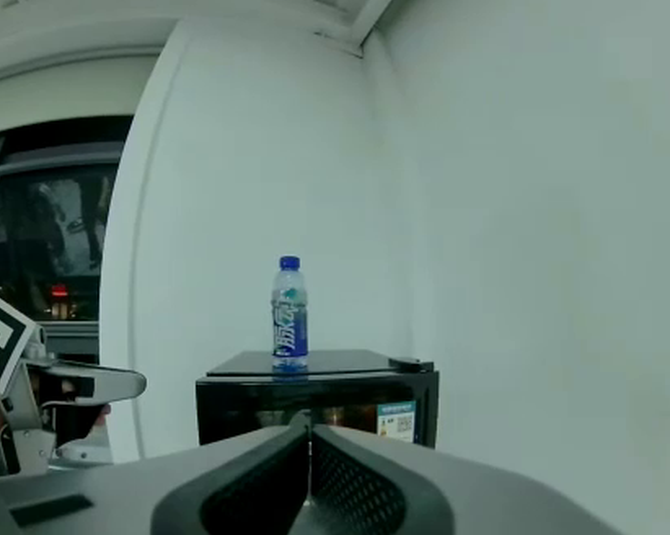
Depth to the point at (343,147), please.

1028 millimetres

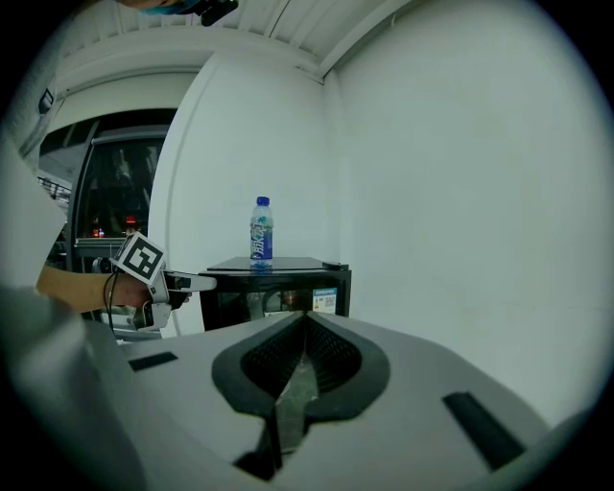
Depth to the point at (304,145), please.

865 millimetres

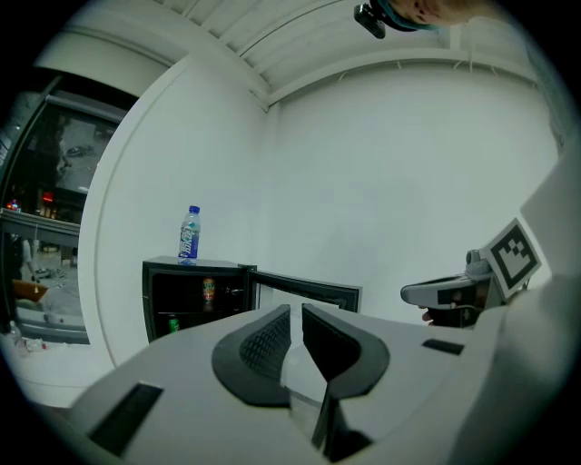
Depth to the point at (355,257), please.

656 millimetres

